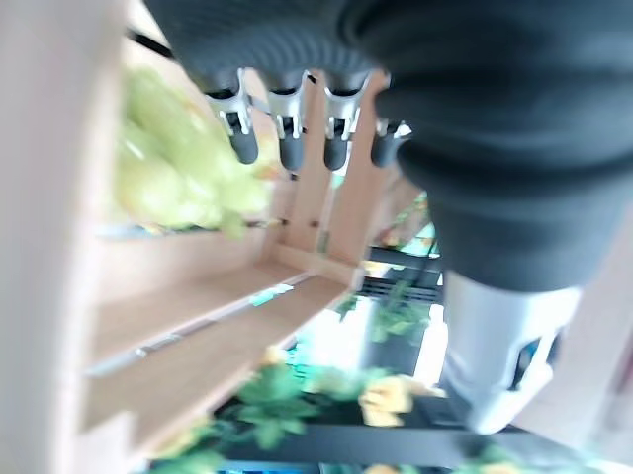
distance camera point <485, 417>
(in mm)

112 millimetres

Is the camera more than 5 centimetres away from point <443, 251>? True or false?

true

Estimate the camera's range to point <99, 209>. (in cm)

8.2 centimetres

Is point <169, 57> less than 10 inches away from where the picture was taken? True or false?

true

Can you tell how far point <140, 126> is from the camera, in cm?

17.7 centimetres

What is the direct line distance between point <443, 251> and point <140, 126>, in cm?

18.0 centimetres

